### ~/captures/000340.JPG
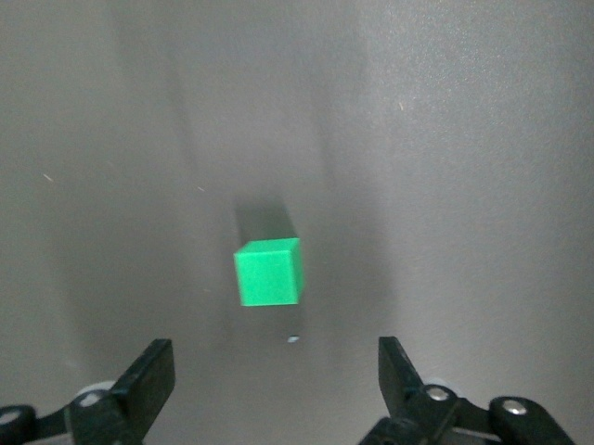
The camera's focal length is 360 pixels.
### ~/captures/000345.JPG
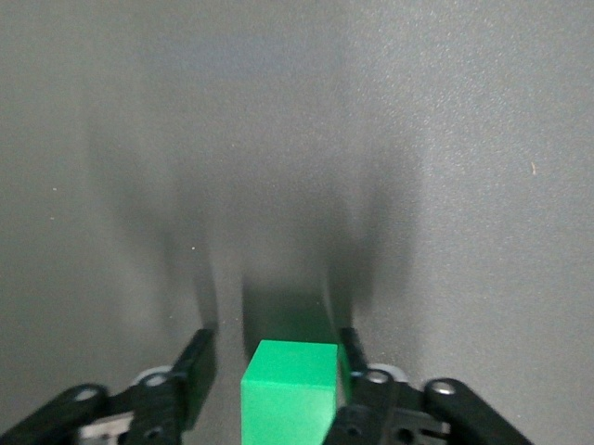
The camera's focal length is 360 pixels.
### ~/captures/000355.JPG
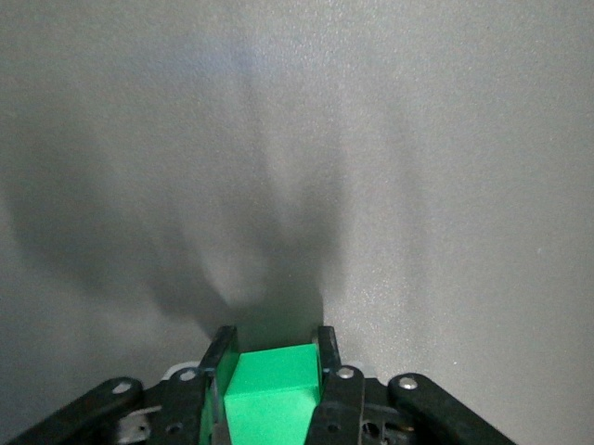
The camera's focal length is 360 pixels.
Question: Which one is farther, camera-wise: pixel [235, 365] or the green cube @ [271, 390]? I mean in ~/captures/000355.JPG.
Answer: Pixel [235, 365]

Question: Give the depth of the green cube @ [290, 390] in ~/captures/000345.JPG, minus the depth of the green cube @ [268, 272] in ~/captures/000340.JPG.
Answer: -9.5 cm

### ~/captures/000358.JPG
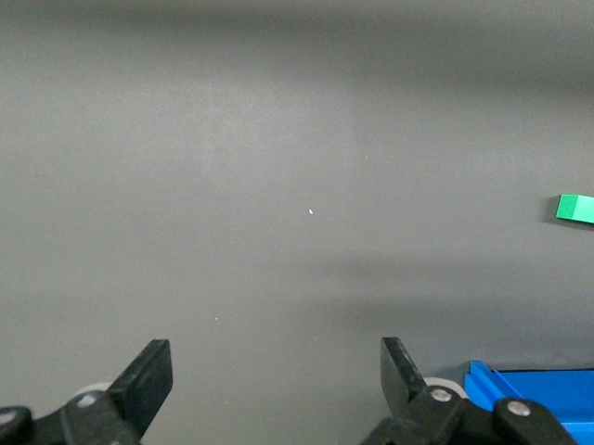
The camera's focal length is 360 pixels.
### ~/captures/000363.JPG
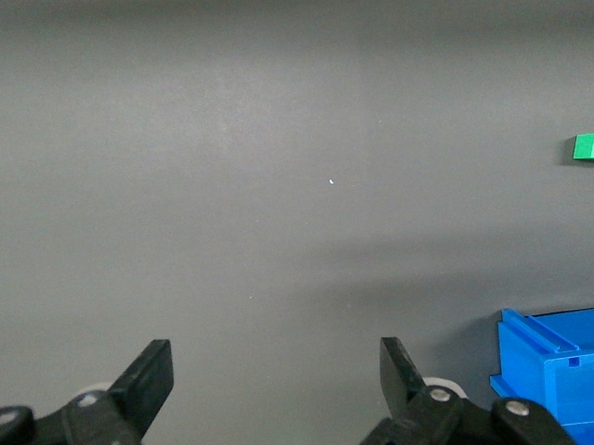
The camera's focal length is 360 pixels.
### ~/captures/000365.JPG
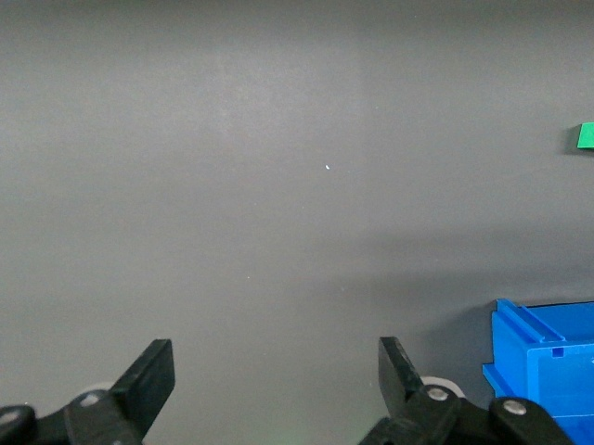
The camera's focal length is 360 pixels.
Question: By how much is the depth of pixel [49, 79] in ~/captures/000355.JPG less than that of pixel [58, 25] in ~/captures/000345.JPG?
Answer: 2.1 cm

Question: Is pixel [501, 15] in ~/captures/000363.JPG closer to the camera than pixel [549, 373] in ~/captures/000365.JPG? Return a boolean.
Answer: True

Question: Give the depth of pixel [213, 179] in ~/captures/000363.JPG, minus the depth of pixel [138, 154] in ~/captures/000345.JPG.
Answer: 39.2 cm

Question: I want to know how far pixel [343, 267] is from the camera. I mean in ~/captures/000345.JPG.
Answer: 15.4 cm

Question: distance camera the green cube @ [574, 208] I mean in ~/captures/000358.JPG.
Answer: 50.1 cm

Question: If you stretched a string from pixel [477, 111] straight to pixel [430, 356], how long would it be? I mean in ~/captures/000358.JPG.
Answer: 38.1 cm

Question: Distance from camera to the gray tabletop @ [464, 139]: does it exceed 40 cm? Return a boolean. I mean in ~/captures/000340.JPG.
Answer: False

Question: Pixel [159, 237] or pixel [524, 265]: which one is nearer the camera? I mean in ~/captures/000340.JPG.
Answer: Pixel [524, 265]

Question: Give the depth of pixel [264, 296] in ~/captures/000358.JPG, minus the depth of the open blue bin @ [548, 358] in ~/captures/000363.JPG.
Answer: 11.9 cm

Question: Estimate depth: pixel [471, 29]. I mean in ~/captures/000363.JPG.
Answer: 51.1 cm

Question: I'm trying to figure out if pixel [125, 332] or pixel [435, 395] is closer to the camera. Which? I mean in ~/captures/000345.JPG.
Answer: Pixel [435, 395]

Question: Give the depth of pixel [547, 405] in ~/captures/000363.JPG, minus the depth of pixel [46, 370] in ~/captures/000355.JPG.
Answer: 29.1 cm

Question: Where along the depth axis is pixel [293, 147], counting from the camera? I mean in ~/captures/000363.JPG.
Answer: 54.2 cm

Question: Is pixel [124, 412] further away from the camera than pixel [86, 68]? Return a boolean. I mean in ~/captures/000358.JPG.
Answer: False

